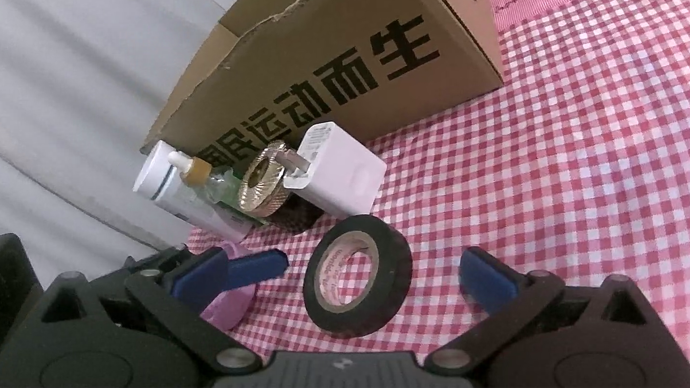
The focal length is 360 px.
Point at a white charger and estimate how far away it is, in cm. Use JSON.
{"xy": [334, 170], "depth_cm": 20.6}
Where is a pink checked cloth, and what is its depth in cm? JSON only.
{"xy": [592, 168], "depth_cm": 13.2}
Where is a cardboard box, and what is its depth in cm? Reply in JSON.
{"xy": [366, 29], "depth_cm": 17.3}
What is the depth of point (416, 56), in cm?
18.4
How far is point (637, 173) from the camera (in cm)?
11.4
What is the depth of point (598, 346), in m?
0.049
